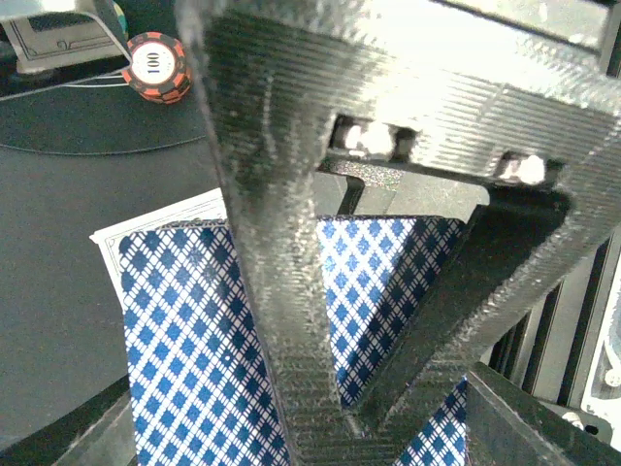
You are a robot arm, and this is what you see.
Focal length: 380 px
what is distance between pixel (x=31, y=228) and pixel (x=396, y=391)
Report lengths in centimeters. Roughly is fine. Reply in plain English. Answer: In the real scene, pixel (x=31, y=228) and pixel (x=396, y=391) are separated by 26 cm, point to point.
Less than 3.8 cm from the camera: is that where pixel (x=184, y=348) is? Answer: No
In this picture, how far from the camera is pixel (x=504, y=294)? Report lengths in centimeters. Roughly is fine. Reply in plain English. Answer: From the lens, pixel (x=504, y=294) is about 6 cm away.
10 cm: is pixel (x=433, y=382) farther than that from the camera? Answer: No
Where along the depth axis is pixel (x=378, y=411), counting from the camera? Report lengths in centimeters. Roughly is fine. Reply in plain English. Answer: The estimated depth of pixel (x=378, y=411) from the camera is 7 cm.
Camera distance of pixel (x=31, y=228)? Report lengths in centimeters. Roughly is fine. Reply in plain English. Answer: Relative to the camera, pixel (x=31, y=228) sits at a depth of 24 cm.
